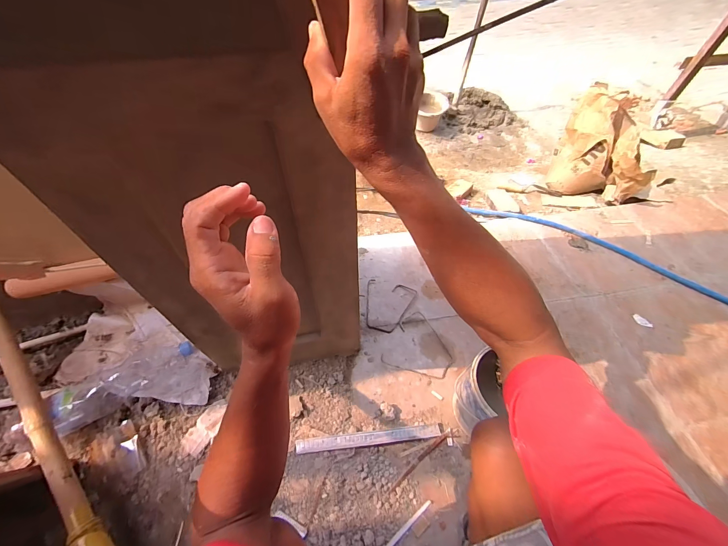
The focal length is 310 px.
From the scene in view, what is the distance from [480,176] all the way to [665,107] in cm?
107.8

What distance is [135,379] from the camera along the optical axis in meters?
0.689

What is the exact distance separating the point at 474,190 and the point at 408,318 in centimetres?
80.9

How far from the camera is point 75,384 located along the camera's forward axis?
631 mm

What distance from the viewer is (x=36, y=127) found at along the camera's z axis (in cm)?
28.8

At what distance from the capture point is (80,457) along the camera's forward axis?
2.040ft

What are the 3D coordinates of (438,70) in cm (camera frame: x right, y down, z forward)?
(45.4, -123.3, 188.8)

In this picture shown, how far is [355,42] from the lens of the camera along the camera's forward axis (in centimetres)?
20.2

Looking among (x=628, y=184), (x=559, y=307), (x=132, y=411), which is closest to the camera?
(x=132, y=411)

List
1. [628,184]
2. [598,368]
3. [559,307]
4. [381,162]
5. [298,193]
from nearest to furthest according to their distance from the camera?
[381,162]
[298,193]
[598,368]
[559,307]
[628,184]

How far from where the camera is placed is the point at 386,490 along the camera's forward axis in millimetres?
660

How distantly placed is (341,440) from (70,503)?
1.516ft

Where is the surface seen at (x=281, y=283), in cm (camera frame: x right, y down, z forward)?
(-5.8, 0.8, 21.7)

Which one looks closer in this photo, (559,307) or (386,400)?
(386,400)

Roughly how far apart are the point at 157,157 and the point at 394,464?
2.359 feet

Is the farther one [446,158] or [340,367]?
[446,158]

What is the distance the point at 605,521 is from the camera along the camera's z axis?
0.206 meters

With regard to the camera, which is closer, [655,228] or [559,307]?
[559,307]

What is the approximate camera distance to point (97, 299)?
82.2cm

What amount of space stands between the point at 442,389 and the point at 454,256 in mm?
615

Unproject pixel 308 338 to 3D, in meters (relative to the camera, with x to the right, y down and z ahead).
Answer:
(-0.136, 0.161, 0.762)

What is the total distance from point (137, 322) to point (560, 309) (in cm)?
118.6

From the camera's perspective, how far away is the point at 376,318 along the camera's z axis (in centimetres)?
94.5
